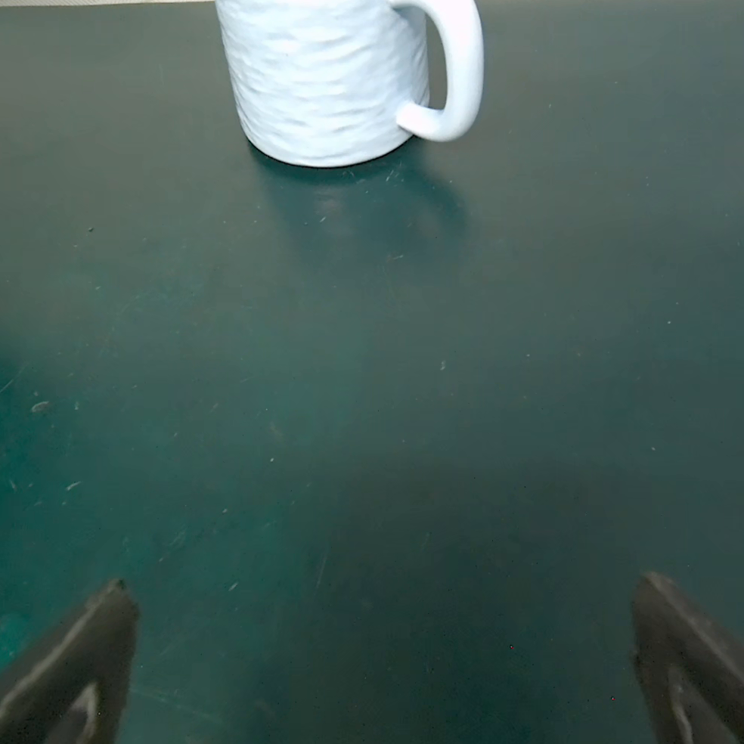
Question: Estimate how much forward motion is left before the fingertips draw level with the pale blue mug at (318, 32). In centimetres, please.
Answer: ~18.1 cm.

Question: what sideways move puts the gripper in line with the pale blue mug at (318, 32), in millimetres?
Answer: Left by 24 mm.

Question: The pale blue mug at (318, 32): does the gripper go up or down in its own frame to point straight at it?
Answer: Up.

